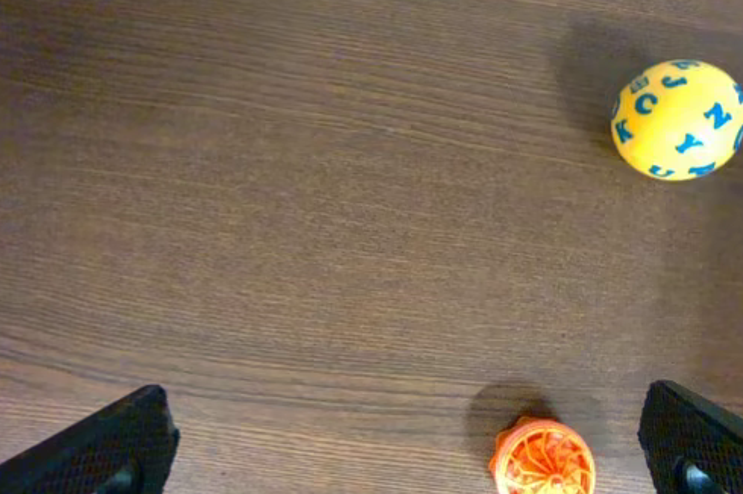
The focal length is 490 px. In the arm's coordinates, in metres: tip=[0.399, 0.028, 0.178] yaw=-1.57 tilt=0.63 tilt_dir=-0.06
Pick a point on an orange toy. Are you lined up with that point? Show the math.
Orange toy: at (543, 468)
Going straight down, the gripper lands at: (395, 352)
Gap right in the picture ~ 0.075 m
Gap up in the picture ~ -0.055 m
Picture right, in the arm's axes = (cos(yaw), sin(yaw)) = (cos(-1.57), sin(-1.57)) = (0.001, -1.000)
Picture up, in the arm's axes = (-sin(yaw), cos(yaw)) = (1.000, 0.001)
Move = gap right * picture right + gap up * picture up = 0.075 * (0.001, -1.000) + (-0.055) * (1.000, 0.001) = (-0.055, -0.075) m
Target = tip + move = (0.399, 0.028) + (-0.055, -0.075) = (0.344, -0.047) m
Distance to move = sqrt((-0.055)**2 + (-0.075)**2) = 0.093 m
Lined up (within 0.02 m)? 0.093 >= 0.02, so no
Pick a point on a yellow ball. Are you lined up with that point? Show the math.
Yellow ball: at (678, 115)
Going straight down, the gripper lands at: (395, 352)
Gap right in the picture ~ 0.139 m
Gap up in the picture ~ 0.121 m
Picture right, in the arm's axes = (cos(yaw), sin(yaw)) = (cos(-1.57), sin(-1.57)) = (0.001, -1.000)
Picture up, in the arm's axes = (-sin(yaw), cos(yaw)) = (1.000, 0.001)
Move = gap right * picture right + gap up * picture up = 0.139 * (0.001, -1.000) + 0.121 * (1.000, 0.001) = (0.121, -0.139) m
Target = tip + move = (0.399, 0.028) + (0.121, -0.139) = (0.520, -0.111) m
Distance to move = sqrt(0.121**2 + (-0.139)**2) = 0.184 m
Lined up (within 0.02 m)? 0.184 >= 0.02, so no
